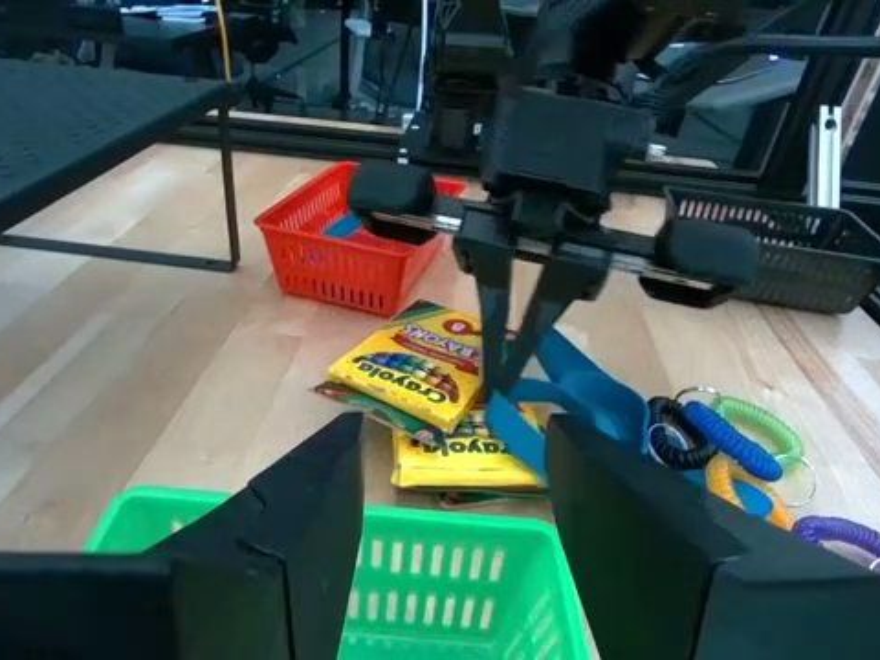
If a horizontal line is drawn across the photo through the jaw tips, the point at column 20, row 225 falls above it.
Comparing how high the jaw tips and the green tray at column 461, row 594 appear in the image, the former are higher.
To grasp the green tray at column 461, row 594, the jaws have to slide right.
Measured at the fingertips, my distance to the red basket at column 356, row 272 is 27.8 cm.
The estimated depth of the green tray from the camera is 20.1 cm.
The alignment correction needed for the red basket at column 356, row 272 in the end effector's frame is 3.6 cm to the left and 3.6 cm down.
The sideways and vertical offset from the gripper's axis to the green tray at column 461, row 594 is 1.2 cm to the right and 9.6 cm down.
